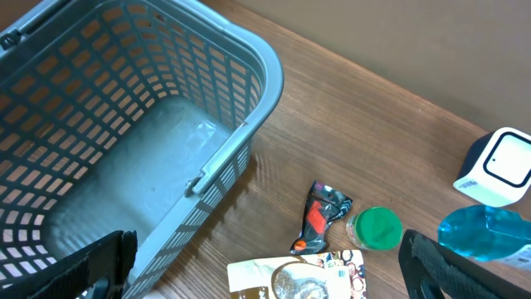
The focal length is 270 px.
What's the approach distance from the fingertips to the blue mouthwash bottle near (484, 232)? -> About 9.3 centimeters
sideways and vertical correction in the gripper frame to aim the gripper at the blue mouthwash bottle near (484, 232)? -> Right 17.6 centimeters; down 8.1 centimeters
